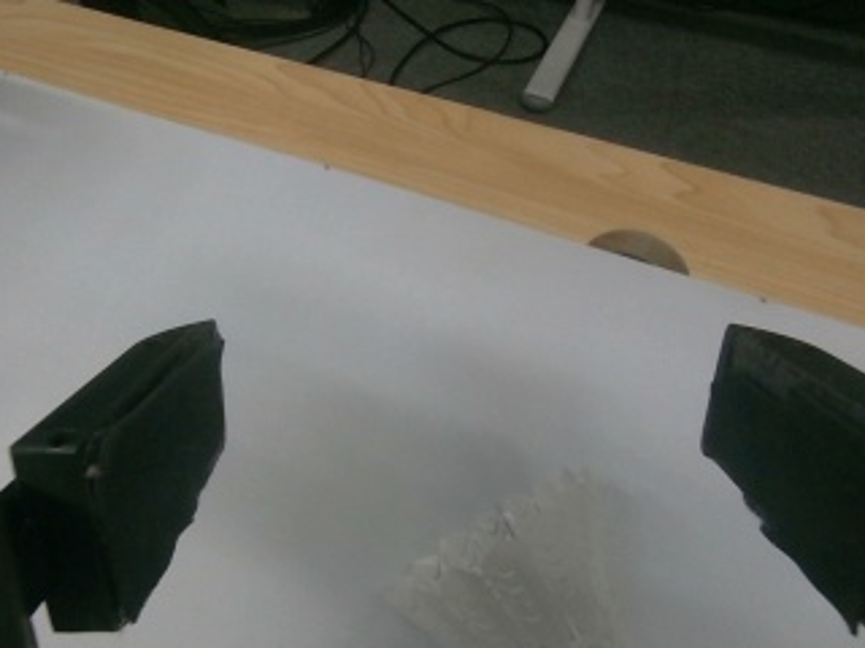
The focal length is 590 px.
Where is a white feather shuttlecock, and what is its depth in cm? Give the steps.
Location: (536, 568)
Edge pixels: (401, 578), (606, 556)
Size in pixels = √((606 − 401)² + (578 − 556)²) = 206 px
Actual size ≈ 6.6 cm
Depth = focal length × actual size ÷ size in pixels = 590 × 6.6 ÷ 206 = 18.9 cm
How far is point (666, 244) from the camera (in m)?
0.287
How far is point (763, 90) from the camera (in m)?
1.369
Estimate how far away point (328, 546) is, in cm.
18.9
